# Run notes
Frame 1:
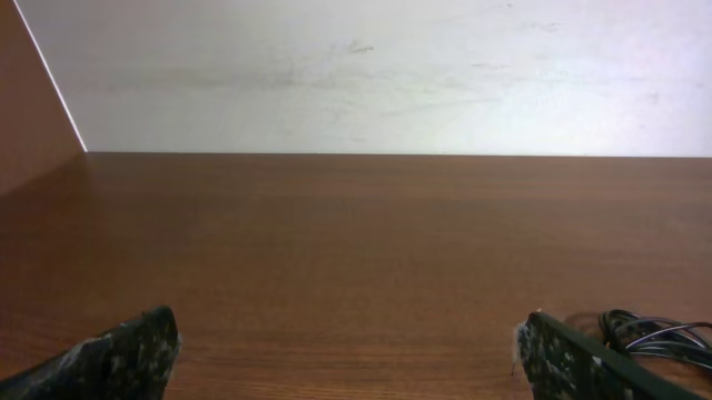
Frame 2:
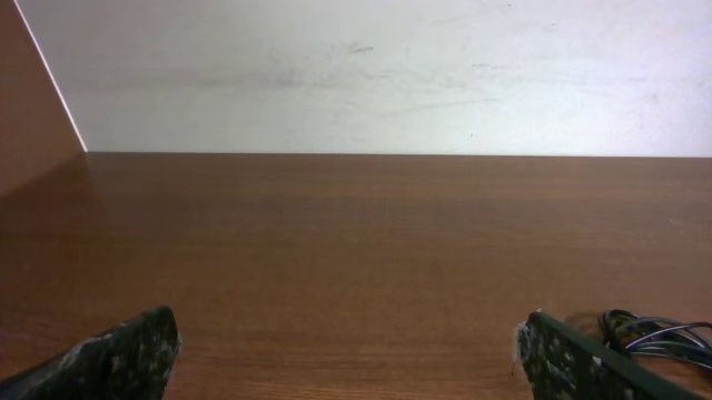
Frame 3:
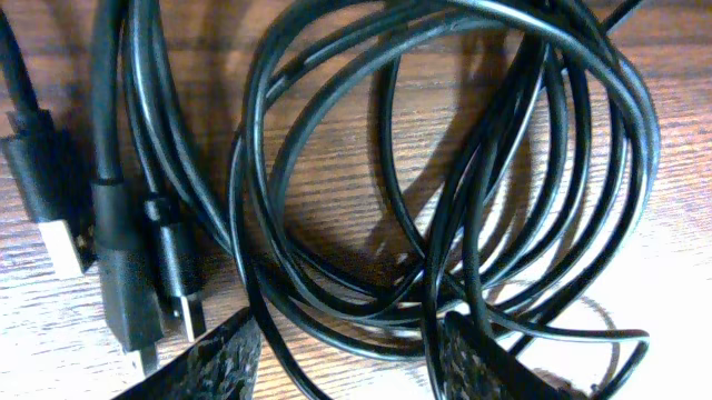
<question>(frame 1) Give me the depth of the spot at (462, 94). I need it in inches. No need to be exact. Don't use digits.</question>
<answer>Twenty-two inches.</answer>
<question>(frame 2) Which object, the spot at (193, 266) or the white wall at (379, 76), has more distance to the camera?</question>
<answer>The white wall at (379, 76).</answer>
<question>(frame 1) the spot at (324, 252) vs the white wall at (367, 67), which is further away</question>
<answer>The white wall at (367, 67).</answer>
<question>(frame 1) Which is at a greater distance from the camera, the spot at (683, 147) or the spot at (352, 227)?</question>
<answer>The spot at (683, 147).</answer>
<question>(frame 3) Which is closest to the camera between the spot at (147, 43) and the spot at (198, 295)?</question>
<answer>The spot at (147, 43).</answer>
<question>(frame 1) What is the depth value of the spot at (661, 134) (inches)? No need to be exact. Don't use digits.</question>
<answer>Twenty-three inches.</answer>
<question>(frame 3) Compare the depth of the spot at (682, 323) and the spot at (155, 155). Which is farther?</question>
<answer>The spot at (682, 323).</answer>
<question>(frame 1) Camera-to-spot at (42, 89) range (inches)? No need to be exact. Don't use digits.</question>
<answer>Twenty-three inches.</answer>
